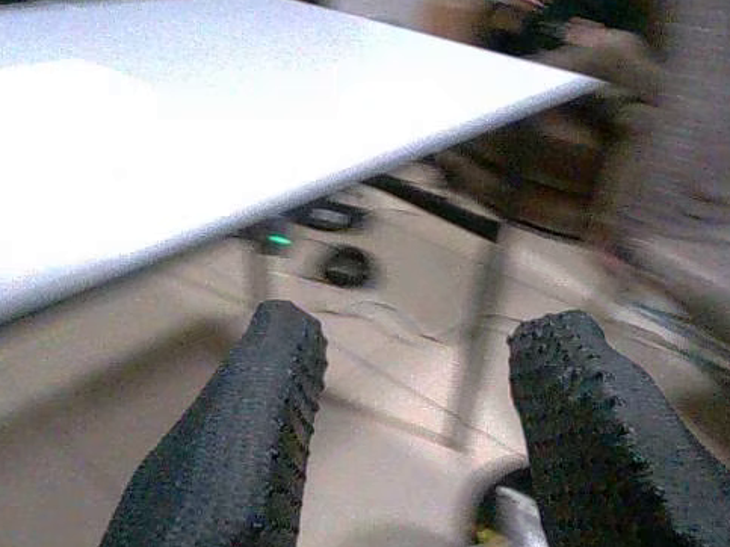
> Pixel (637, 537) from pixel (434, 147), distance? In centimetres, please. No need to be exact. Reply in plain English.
Going straight from pixel (637, 537) to pixel (434, 147) covers 54 centimetres.
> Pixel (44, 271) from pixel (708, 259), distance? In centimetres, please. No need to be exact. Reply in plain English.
Going straight from pixel (44, 271) to pixel (708, 259) covers 92 centimetres.
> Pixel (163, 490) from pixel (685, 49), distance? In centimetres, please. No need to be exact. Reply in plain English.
Going straight from pixel (163, 490) to pixel (685, 49) covers 105 centimetres.
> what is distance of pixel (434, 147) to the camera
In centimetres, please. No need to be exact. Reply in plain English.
The photo places pixel (434, 147) at a depth of 58 centimetres.
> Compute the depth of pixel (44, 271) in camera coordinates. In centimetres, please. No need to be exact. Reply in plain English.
By my estimate, pixel (44, 271) is 38 centimetres from the camera.
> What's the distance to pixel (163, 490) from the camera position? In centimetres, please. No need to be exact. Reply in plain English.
From where the picture was taken, pixel (163, 490) is about 6 centimetres away.
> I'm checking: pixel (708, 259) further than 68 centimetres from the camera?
yes
